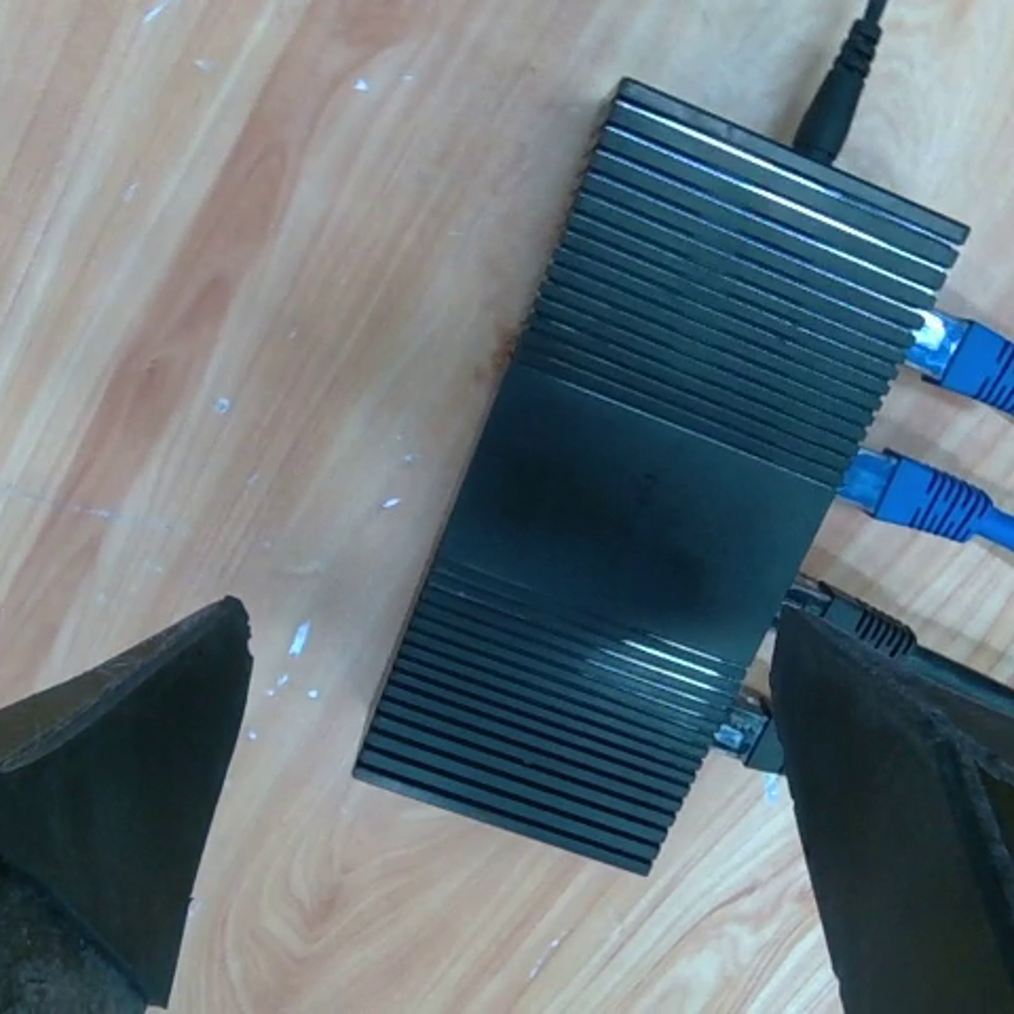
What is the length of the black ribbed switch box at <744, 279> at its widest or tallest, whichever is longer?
13.7 centimetres

